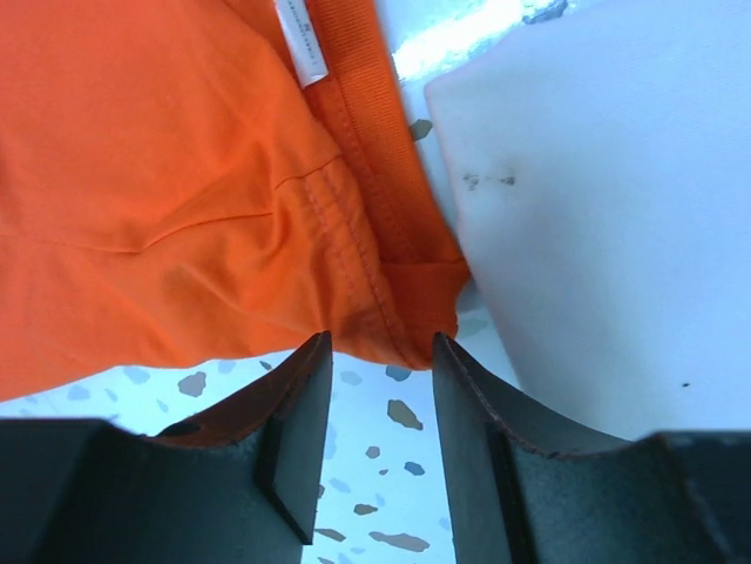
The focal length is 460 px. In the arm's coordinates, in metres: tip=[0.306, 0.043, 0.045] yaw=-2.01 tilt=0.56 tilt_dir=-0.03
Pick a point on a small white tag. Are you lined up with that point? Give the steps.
Small white tag: at (298, 29)
Spot straight below the gripper: (387, 332)
Error right in the image ≈ -0.029 m
Error up in the image ≈ 0.094 m
Image right, in the arm's axes = (cos(yaw), sin(yaw)) = (cos(-2.01), sin(-2.01)) = (-0.425, -0.905)
Image up, in the arm's axes = (-sin(yaw), cos(yaw)) = (0.905, -0.425)
Move = error right · image right + error up · image up = -0.029 · (-0.425, -0.905) + 0.094 · (0.905, -0.425) = (0.097, -0.014) m
New position = tip + move = (0.306, 0.043) + (0.097, -0.014) = (0.403, 0.029) m
Length of the move = √(0.097² + (-0.014)²) = 0.098 m
Lined up (within 0.02 m)? 0.098 ≥ 0.02, so no
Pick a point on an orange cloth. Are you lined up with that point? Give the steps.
Orange cloth: at (200, 208)
Spot straight below the gripper: (387, 332)
Error right in the image ≈ -0.069 m
Error up in the image ≈ 0.039 m
Image right, in the arm's axes = (cos(yaw), sin(yaw)) = (cos(-2.01), sin(-2.01)) = (-0.425, -0.905)
Image up, in the arm's axes = (-sin(yaw), cos(yaw)) = (0.905, -0.425)
Move = error right · image right + error up · image up = -0.069 · (-0.425, -0.905) + 0.039 · (0.905, -0.425) = (0.065, 0.046) m
New position = tip + move = (0.306, 0.043) + (0.065, 0.046) = (0.371, 0.089) m
Length of the move = √(0.065² + 0.046²) = 0.080 m
Lined up (within 0.02 m)? 0.080 ≥ 0.02, so no
